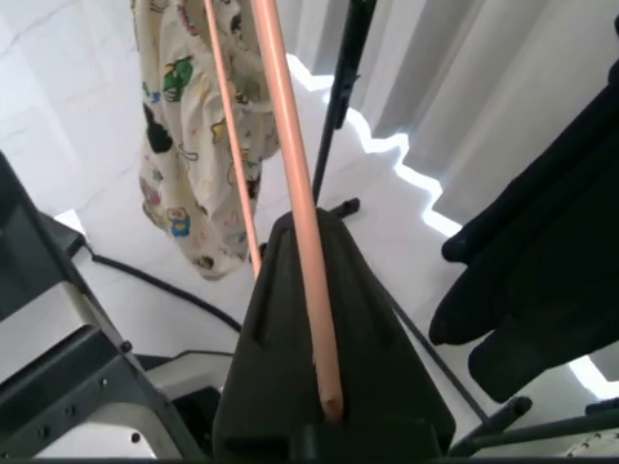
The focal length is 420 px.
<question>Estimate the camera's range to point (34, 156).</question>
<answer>approx. 1304 millimetres</answer>
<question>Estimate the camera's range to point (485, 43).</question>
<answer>approx. 1071 millimetres</answer>
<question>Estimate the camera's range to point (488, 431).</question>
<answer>approx. 1087 millimetres</answer>
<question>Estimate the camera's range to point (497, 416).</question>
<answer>approx. 1113 millimetres</answer>
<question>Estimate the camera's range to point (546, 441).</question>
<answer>approx. 805 millimetres</answer>
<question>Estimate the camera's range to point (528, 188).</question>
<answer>approx. 618 millimetres</answer>
